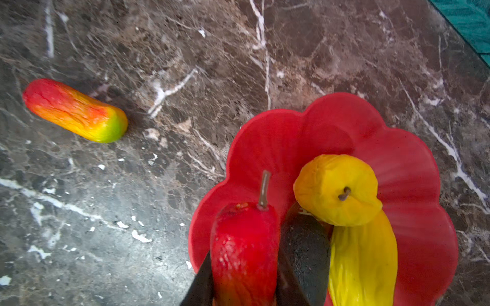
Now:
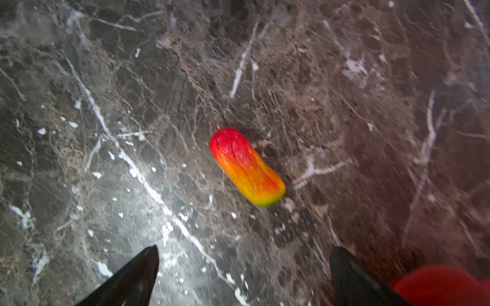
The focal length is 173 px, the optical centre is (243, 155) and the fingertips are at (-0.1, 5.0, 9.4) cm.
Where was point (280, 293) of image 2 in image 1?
[176, 215]
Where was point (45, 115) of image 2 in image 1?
out of view
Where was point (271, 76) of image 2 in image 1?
[86, 21]
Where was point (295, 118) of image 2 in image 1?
[126, 52]
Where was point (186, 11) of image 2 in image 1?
out of view
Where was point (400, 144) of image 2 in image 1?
[236, 38]
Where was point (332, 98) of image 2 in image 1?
[155, 20]
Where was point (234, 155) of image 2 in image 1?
[48, 101]
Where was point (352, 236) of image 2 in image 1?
[223, 136]
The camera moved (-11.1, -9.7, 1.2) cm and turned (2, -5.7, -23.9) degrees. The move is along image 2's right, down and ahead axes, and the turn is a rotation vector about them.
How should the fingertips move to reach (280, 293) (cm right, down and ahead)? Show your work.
Match in image 1: (176, 215)
Lens distortion: small
Without the rotation = (176, 215) rotated by (-2, 5.7, 23.9) degrees = (175, 191)
Shift in x = 175 - 280 = -105 px
Pixels from centre = 175 - 243 = -68 px
Depth = (focal length · move right - pixels from centre · move ahead) / shift = (173 · (-11.1) - (-68) · 1.2) / (-105) = (-1920.3 - (-81.6)) / (-105) = -1838.7 / (-105) = 17.5 cm
Right of the camera ≈ 3.7 cm
Down from the camera ≈ 13.1 cm
Offset = (right, down, depth) - fingertips = (3.7, 13.1, 17.5) - (-0.1, 5.0, 9.4) = (3.8, 8.1, 8.1) cm
If I closed now, would that point be between the fingertips? no
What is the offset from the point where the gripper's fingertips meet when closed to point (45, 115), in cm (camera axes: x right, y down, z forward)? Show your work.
Match in image 1: out of view, so can't triangulate
Estimated depth ≈ 17.7 cm
Right of the camera ≈ -20.3 cm
Down from the camera ≈ -3.8 cm
Offset = (right, down, depth) - fingertips = (-20.3, -3.8, 17.7) - (-0.1, 5.0, 9.4) = (-20.2, -8.8, 8.3) cm
If I closed now, would that point be between the fingertips? no
